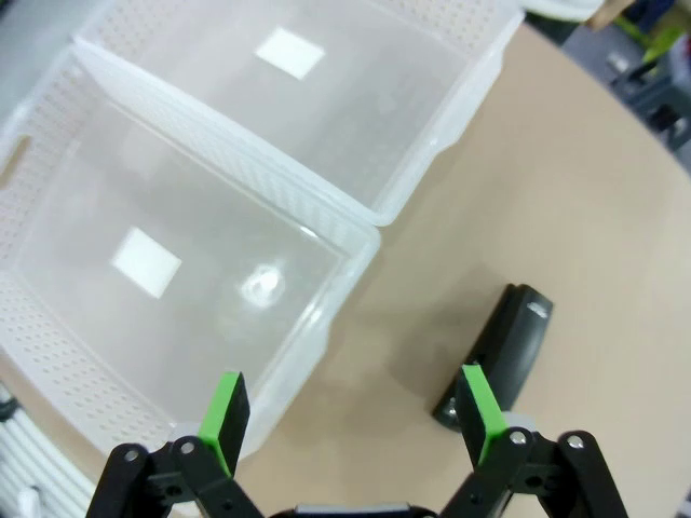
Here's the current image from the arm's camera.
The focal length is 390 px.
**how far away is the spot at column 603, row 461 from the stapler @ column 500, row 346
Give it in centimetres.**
15.6 centimetres.

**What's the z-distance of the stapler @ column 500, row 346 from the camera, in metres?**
0.243 metres.

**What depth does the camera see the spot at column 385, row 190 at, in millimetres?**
287 millimetres.

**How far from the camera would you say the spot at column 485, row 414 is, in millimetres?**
119 millimetres.

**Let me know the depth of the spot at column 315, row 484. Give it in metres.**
0.270 metres.

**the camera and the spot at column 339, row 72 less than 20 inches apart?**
Yep.

